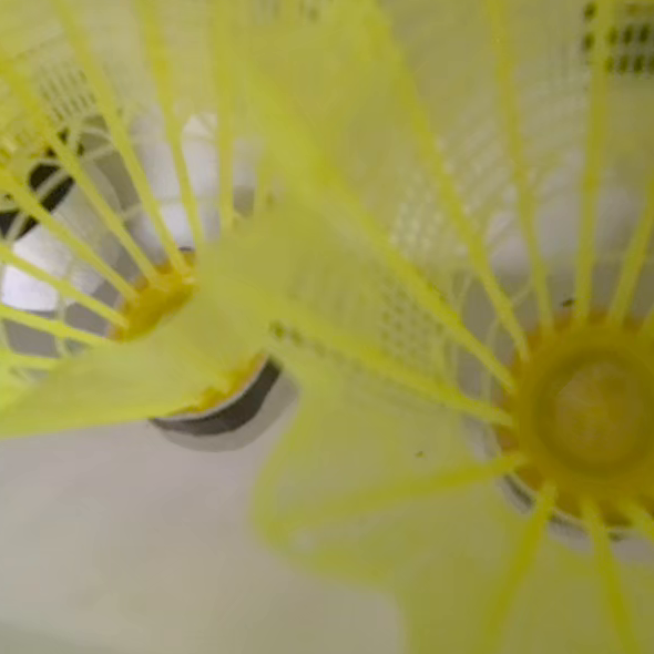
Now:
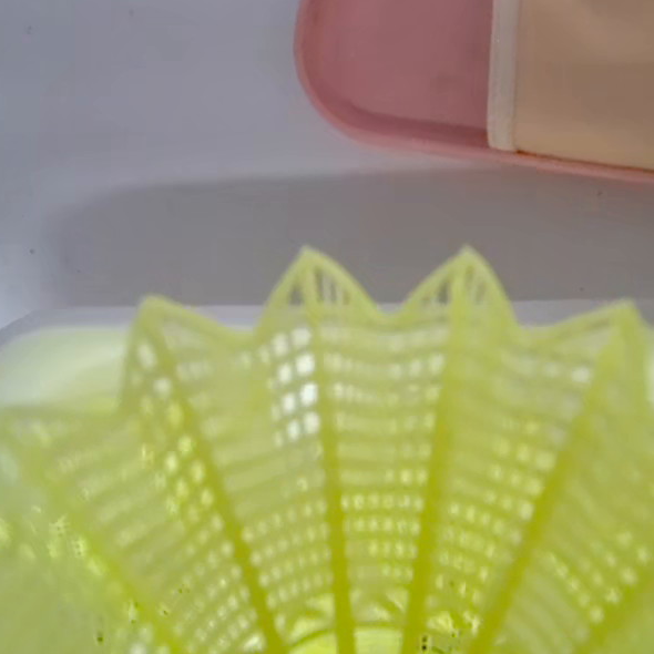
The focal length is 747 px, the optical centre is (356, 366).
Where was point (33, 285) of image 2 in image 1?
out of view
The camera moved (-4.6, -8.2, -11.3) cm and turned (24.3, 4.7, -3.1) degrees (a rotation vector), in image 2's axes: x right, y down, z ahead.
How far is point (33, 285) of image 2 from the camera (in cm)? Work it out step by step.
Same point in image 1: out of view, so can't triangulate
Estimated depth ~ 28.8 cm
